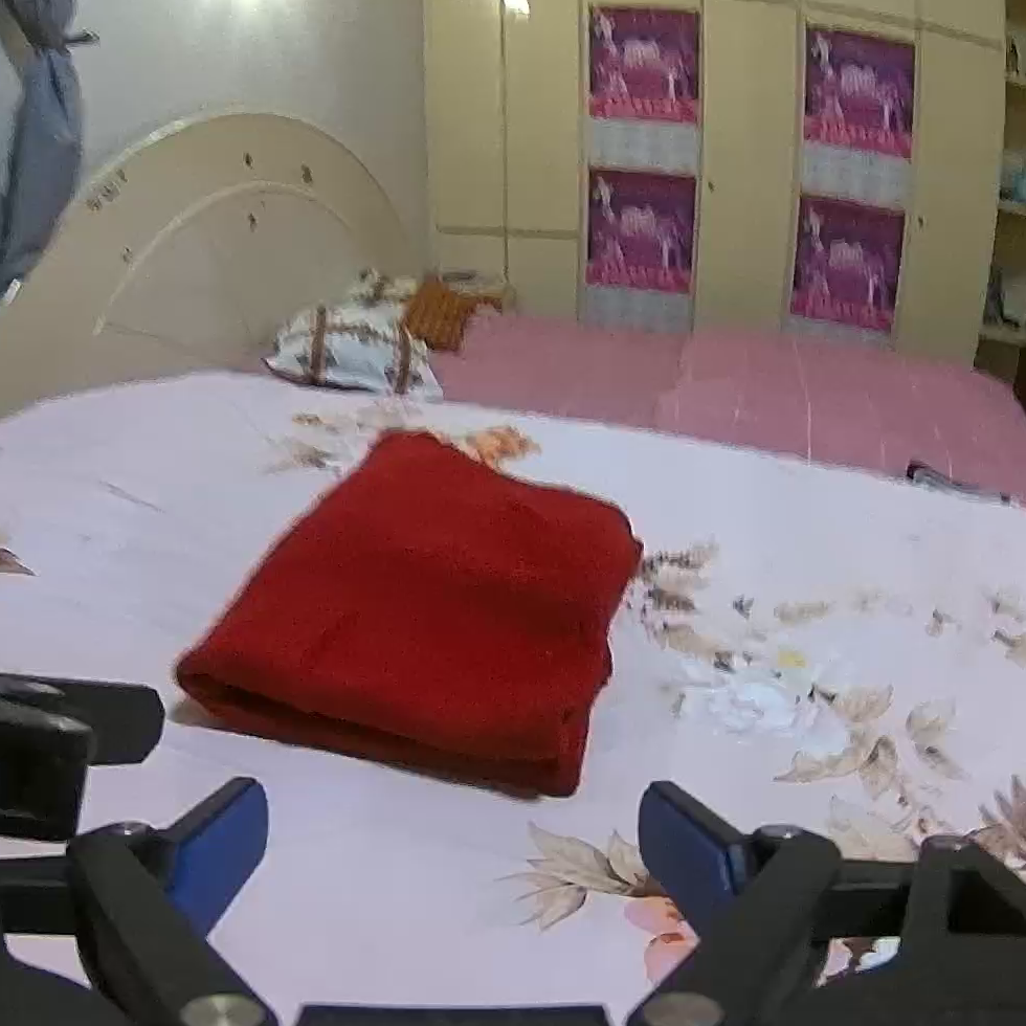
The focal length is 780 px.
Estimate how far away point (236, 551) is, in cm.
54.8
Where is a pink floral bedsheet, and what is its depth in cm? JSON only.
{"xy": [895, 631], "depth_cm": 45.7}
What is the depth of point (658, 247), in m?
2.444
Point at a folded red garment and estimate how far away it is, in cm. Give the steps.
Position in the image: (424, 621)
Endpoints: (258, 563), (610, 661)
Size in pixels = sqrt((610 - 258)^2 + (661 - 563)^2) = 365 px
Physical size: about 21.0 cm
Distance = focal length * physical size / size in pixels = 780 * 21.0 / 365 = 44.9 cm
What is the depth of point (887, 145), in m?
1.936
